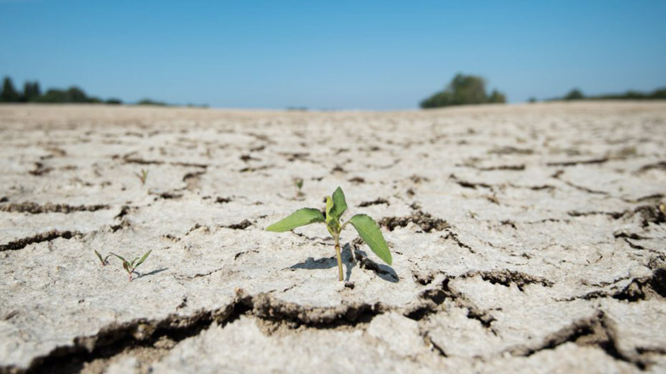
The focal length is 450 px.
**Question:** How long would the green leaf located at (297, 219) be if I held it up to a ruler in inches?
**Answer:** About 1.4 in

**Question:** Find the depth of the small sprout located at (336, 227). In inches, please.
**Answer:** About 12.1 in

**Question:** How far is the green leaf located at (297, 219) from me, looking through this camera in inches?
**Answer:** About 11.3 in

